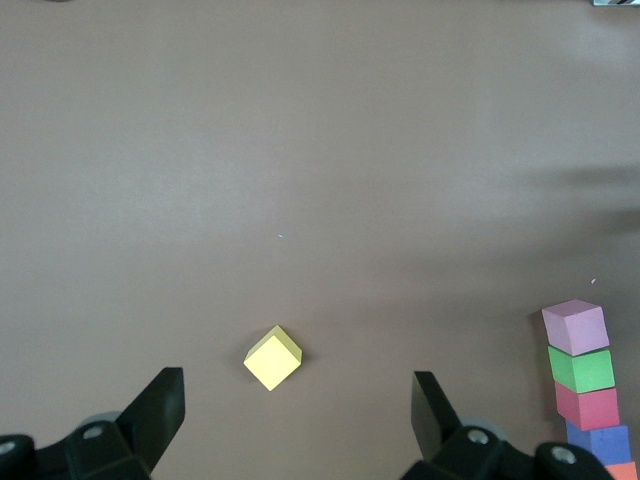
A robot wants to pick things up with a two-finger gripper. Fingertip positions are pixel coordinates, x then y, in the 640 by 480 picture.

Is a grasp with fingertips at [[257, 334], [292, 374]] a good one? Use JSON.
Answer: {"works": true}

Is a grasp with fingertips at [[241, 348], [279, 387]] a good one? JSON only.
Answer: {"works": true}

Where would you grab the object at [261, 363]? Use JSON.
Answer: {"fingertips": [[246, 350], [302, 361]]}

